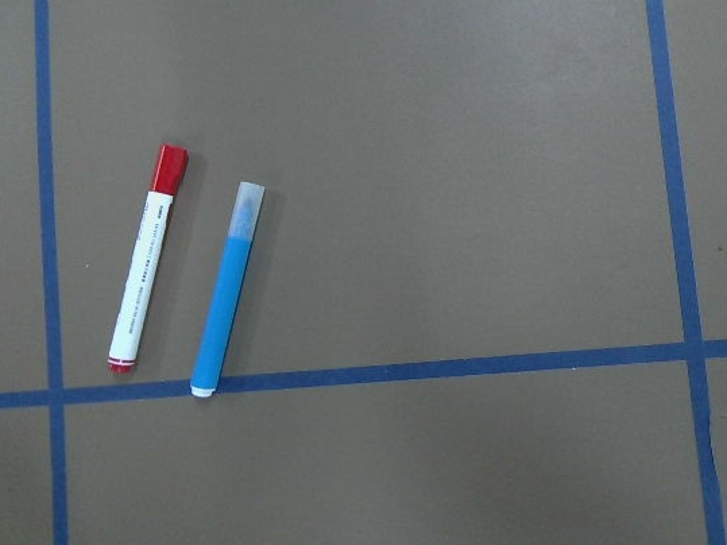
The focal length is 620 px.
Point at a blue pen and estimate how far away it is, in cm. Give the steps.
Location: (227, 288)
Endpoints: (200, 397), (254, 184)
Apparent span = √((254 − 200)² + (397 − 184)²) = 220 px
True span ≈ 13.3 cm
Distance from the camera = focal length × true span ÷ apparent span = 620 × 13.3 ÷ 220 = 37.5 cm
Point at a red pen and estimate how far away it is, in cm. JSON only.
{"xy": [146, 259], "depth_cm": 38.5}
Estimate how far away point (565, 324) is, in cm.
36.9
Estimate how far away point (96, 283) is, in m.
0.40
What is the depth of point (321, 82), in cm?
39.7
